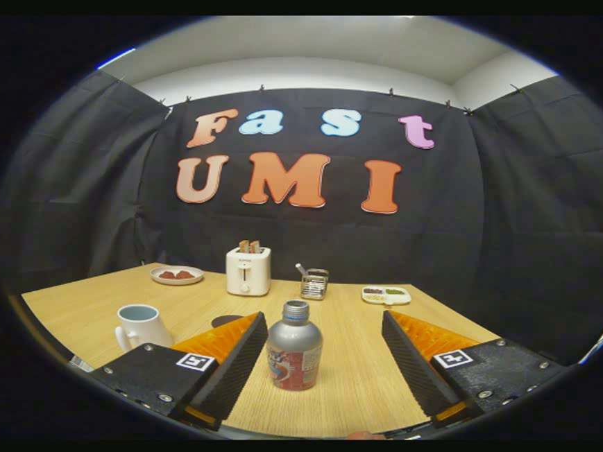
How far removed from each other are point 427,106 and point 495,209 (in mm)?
689

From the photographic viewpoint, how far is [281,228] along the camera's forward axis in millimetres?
965

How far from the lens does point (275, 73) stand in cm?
113.2

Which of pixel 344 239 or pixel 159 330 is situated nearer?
pixel 159 330

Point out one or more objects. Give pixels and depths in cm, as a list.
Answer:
- light wooden table [352,387]: 24.7 cm
- white toaster [248,272]: 67.4 cm
- pale ceramic mug [141,327]: 23.8 cm
- silver metal bottle [294,345]: 23.0 cm

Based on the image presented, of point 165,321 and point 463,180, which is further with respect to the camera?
point 463,180

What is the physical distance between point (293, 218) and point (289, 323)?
0.732 m

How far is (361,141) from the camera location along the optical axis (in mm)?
920

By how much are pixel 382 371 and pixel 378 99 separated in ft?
4.023

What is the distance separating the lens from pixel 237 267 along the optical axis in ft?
2.207

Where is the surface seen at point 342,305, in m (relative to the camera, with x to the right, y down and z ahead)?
(0.125, 0.284, 0.647)

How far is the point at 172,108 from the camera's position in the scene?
1088 millimetres

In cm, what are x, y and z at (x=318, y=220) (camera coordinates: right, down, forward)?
(7.3, -2.9, 94.3)

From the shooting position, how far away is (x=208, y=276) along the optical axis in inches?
33.76

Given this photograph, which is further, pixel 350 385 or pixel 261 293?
pixel 261 293

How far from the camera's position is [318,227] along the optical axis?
943mm

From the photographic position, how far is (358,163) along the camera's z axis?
3.023 ft

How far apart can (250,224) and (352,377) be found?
0.824 meters
